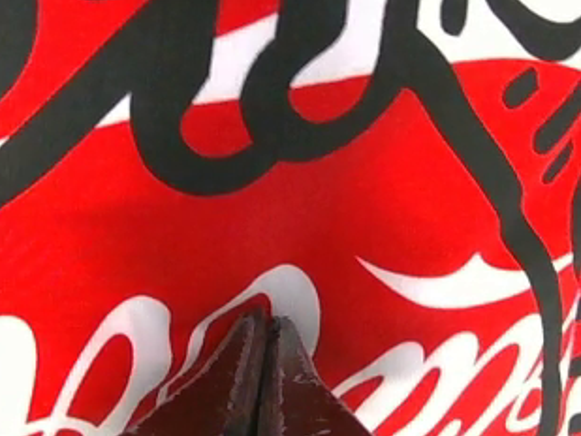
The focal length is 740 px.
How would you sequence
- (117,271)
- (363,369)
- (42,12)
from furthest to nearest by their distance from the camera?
(363,369) → (117,271) → (42,12)

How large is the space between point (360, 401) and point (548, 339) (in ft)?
0.167

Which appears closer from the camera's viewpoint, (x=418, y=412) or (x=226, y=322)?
(x=226, y=322)

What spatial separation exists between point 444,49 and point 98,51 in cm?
6.1

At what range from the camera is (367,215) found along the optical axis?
141 millimetres

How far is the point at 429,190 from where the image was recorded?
0.144m

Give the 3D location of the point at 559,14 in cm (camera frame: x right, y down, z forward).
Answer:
(5.2, -4.0, 14.3)

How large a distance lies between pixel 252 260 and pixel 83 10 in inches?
2.08

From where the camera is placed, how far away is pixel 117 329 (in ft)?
0.446

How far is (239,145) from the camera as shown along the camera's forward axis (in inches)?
5.05

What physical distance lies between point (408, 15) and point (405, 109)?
0.055 feet

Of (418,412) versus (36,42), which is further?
(418,412)

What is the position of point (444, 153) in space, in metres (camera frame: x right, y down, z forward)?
(0.030, -0.012, 0.142)

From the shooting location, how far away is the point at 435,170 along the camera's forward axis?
0.143 meters

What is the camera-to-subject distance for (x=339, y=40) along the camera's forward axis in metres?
0.126

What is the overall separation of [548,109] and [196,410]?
98 mm

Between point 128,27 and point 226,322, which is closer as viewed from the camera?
point 128,27

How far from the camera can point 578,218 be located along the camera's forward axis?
6.50 inches

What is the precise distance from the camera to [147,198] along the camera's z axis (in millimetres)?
127

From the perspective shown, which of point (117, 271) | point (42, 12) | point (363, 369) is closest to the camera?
point (42, 12)

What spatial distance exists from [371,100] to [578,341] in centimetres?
9.2

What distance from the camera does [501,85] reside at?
143 millimetres

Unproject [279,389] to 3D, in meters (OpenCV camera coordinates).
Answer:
(-0.002, 0.024, 0.101)
